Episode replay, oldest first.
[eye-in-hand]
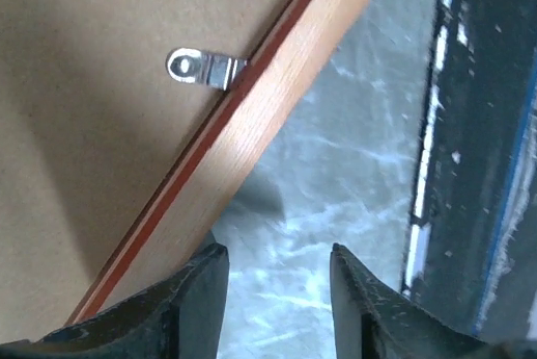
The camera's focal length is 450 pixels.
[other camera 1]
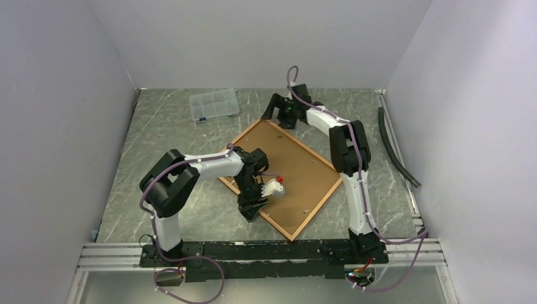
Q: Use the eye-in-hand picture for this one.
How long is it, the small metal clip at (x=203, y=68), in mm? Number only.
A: 20
